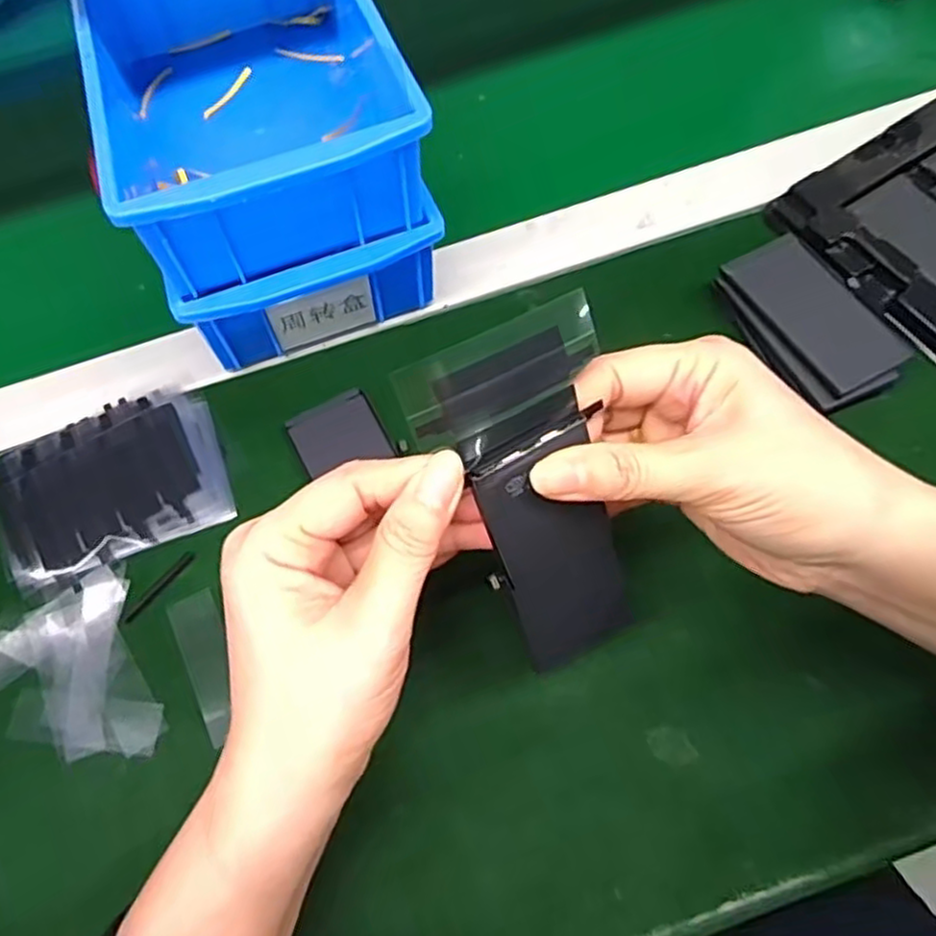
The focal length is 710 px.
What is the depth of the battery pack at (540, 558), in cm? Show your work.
Endpoints: (527, 441), (595, 647)
Real size: about 7.4 cm
Size in the image = sqrt((595 - 527)^2 + (647 - 441)^2) = 217 px
Depth = focal length * real size / size in the image = 710 * 7.4 / 217 = 24.2 cm
